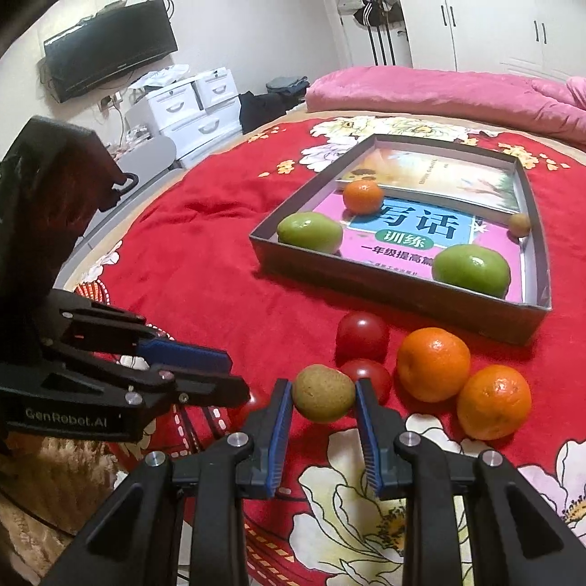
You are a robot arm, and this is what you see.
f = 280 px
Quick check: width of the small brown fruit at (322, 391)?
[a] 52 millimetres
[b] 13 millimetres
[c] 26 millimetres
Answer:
c
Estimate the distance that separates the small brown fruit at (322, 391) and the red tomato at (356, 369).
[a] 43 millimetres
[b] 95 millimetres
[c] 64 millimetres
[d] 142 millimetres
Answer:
a
